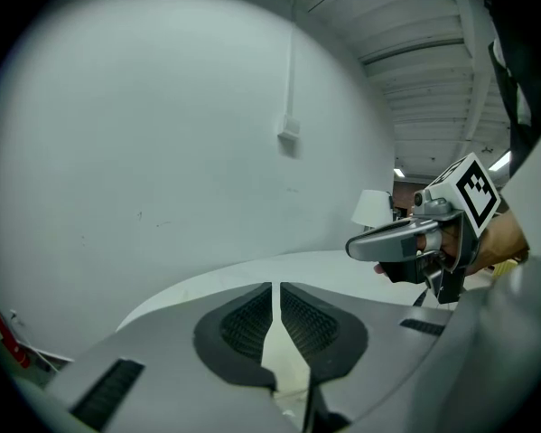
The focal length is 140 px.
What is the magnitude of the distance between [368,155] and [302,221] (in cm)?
88.1

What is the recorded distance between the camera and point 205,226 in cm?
45.1

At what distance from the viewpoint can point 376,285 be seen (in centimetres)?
39.7

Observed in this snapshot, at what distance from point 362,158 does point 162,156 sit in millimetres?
1206

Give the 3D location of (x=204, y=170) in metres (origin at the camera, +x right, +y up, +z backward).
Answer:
(-0.218, 0.152, -0.416)

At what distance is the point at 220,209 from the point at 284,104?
0.524 m

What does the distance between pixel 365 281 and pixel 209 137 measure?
76.6 cm

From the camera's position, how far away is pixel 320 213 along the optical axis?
28.91 inches

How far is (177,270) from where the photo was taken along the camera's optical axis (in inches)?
16.35

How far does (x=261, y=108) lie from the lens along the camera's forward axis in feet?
1.510

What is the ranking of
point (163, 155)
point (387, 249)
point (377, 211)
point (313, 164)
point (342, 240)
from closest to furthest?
point (387, 249), point (163, 155), point (377, 211), point (313, 164), point (342, 240)

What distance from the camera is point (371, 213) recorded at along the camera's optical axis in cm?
52.7

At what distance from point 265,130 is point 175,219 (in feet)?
1.508

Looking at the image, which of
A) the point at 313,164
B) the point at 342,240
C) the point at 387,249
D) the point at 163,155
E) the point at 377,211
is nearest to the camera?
the point at 387,249

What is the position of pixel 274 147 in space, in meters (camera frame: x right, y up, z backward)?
(0.013, 0.282, -0.524)

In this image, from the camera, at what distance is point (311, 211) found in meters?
0.695

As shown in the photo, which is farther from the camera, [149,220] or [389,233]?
[149,220]

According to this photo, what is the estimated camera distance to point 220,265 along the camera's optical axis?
0.499 m

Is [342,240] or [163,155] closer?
[163,155]

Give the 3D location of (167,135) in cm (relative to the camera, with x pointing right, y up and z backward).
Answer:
(-32.2, 25.2, -33.2)

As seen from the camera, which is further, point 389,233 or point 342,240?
point 342,240

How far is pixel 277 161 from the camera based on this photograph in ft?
1.784

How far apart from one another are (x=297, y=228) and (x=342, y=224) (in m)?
0.423
